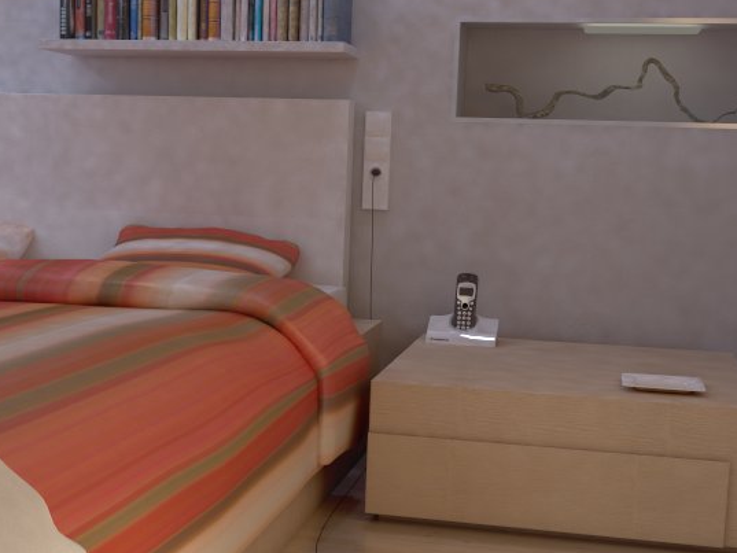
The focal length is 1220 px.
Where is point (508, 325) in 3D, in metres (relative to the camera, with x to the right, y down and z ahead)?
(0.41, 0.15, 3.61)

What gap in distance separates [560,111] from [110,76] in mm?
1400

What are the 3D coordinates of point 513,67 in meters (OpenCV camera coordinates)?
(0.45, -0.65, 3.85)

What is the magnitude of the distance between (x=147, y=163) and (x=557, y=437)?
1.63 metres

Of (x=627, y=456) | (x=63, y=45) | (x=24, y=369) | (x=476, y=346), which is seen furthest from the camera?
(x=63, y=45)

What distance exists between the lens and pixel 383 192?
3.63 m

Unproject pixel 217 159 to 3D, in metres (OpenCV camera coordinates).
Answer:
(-0.45, -0.35, 3.63)

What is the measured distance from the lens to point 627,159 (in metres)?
3.51

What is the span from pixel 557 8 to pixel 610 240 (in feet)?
2.21

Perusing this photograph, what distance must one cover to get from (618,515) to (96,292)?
4.06 ft

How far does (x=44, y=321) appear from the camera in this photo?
2.25 m

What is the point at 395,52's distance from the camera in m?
3.61

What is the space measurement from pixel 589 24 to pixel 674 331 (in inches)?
36.7

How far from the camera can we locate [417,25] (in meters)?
3.59

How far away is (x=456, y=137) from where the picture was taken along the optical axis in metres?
3.60

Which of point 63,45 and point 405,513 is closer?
point 405,513

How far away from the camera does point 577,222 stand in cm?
355

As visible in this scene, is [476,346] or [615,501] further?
[476,346]

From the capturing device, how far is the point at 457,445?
2.70 meters

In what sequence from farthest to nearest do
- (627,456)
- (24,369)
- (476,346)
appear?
(476,346) > (627,456) > (24,369)

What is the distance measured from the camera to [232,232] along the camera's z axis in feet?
11.7

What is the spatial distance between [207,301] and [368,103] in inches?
47.9

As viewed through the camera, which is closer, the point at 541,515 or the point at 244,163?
the point at 541,515
